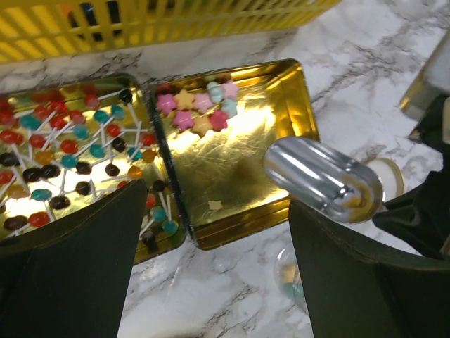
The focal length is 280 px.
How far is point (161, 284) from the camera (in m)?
0.31
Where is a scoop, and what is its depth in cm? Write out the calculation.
Position in the image: (320, 176)
Opposite edges: (270, 146), (377, 210)
Size in pixels = √((377 - 270)² + (210 - 146)²) = 125 px
Actual size ≈ 10.9 cm
Depth = focal length × actual size / size in pixels = 280 × 10.9 / 125 = 24.4 cm
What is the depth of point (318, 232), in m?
0.10
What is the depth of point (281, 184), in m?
0.27
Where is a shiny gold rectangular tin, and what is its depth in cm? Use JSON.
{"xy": [233, 202], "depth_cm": 33.1}
